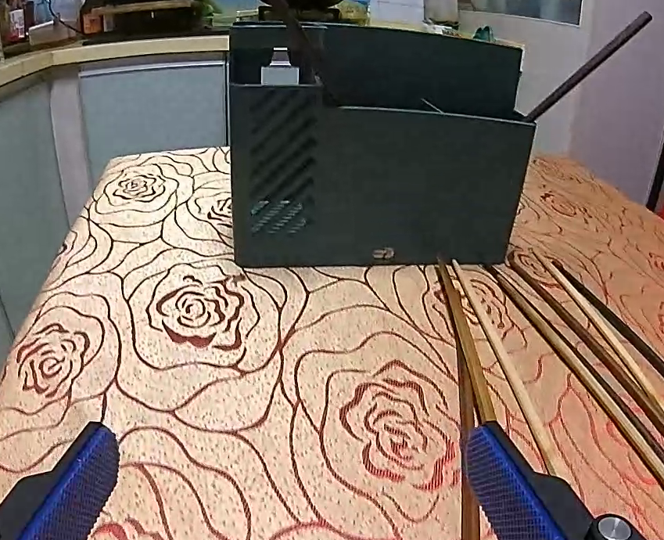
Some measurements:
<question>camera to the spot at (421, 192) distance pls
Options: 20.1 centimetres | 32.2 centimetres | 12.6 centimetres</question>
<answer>32.2 centimetres</answer>
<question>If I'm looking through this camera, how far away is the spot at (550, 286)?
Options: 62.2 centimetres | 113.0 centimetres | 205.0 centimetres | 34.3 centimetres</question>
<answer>34.3 centimetres</answer>
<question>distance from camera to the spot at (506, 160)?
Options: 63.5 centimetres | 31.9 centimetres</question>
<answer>31.9 centimetres</answer>
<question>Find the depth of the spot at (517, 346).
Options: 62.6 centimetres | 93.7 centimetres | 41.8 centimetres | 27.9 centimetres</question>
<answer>27.9 centimetres</answer>
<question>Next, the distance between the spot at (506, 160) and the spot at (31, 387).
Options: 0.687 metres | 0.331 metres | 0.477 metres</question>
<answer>0.331 metres</answer>
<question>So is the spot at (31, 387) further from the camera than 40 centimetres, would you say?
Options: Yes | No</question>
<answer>No</answer>
